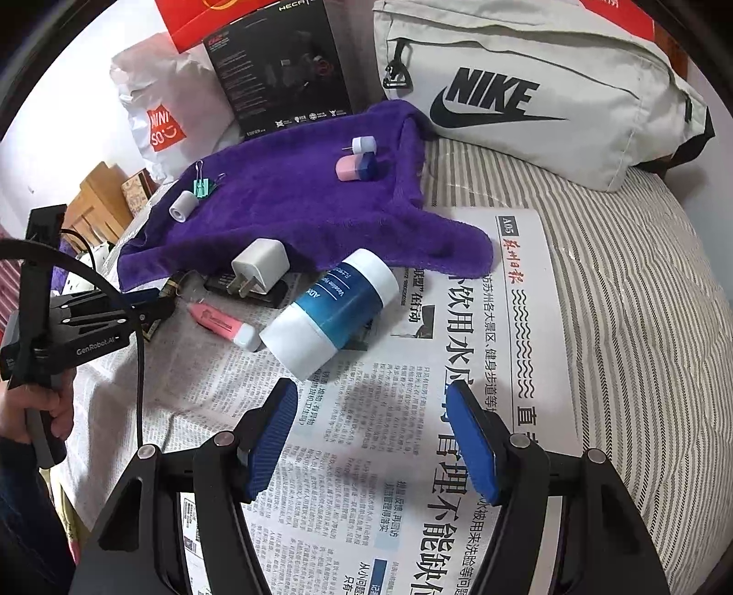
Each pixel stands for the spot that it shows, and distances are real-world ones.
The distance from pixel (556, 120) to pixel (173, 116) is 51.2 centimeters.
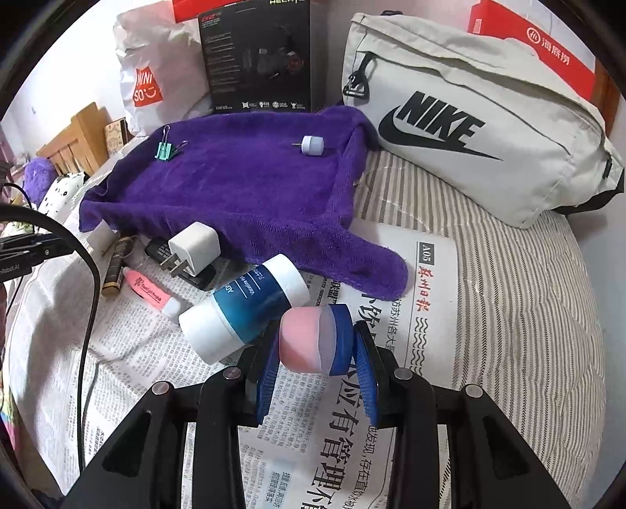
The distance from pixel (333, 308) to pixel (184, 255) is 10.7 centimeters.
